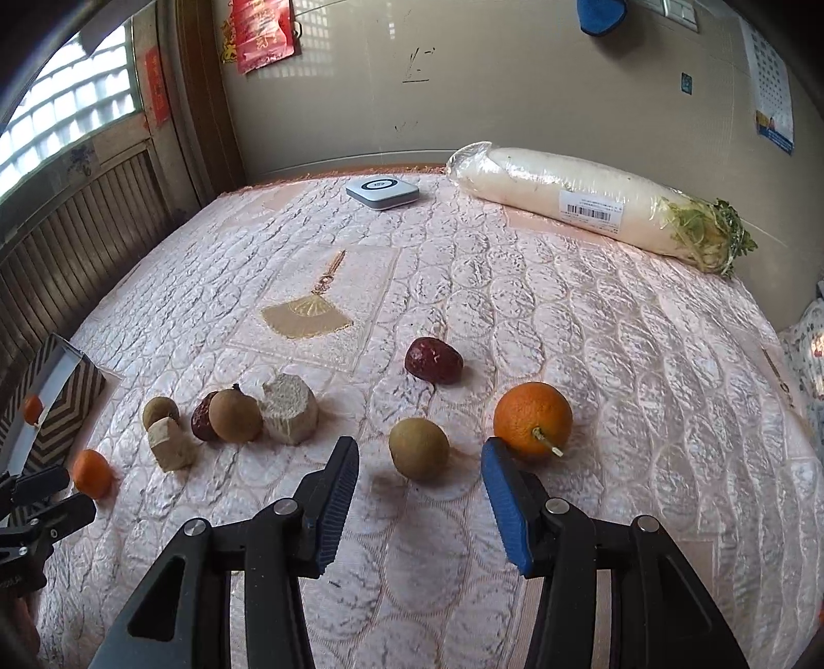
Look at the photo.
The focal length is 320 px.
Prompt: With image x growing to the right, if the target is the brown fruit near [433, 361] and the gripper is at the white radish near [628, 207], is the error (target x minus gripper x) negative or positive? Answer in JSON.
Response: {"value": "negative"}

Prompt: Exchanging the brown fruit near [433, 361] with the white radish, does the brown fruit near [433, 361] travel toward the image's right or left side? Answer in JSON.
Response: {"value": "right"}

